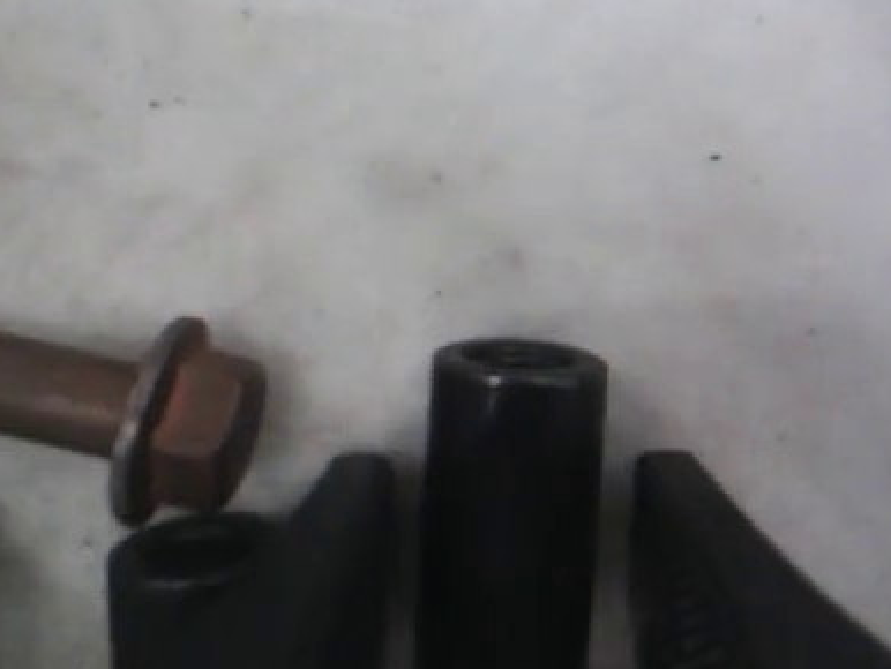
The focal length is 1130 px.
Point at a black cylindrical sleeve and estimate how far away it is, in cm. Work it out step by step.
Pixel: (511, 552)
Opposite edges: (418, 524), (597, 536)
Span in the image = √((597 − 418)² + (536 − 524)²) = 179 px
True span ≈ 1.7 cm
Distance = focal length × true span ÷ span in the image = 1130 × 1.7 ÷ 179 = 10.7 cm
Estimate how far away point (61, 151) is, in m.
0.12
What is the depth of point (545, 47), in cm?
11.7
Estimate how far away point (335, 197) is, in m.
0.12
